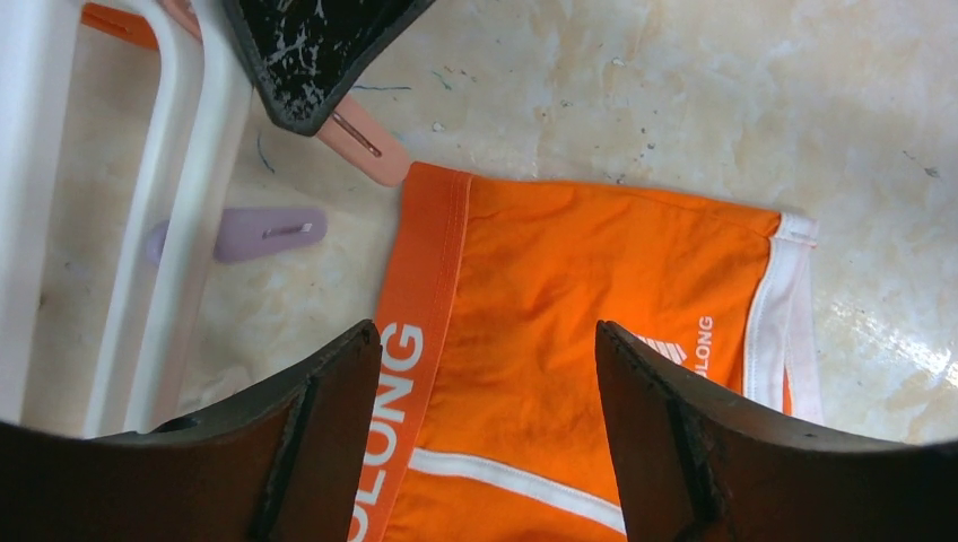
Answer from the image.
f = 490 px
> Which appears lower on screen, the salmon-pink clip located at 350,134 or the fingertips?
The fingertips.
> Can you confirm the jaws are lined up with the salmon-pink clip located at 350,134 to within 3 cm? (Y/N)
N.
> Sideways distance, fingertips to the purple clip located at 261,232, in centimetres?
9.3 cm to the left.
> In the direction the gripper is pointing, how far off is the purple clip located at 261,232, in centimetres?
6.0 cm.
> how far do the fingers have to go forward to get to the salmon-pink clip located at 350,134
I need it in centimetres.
4.5 cm.
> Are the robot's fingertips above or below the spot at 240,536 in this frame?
Above.
